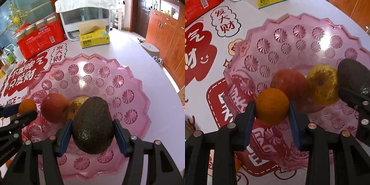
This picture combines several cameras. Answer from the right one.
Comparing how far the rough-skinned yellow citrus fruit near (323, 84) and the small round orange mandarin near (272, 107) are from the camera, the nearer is the small round orange mandarin.
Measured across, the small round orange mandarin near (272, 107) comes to 3.3 cm.
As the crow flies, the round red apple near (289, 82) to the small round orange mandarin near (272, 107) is 6.1 cm.
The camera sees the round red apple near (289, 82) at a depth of 15.6 cm.
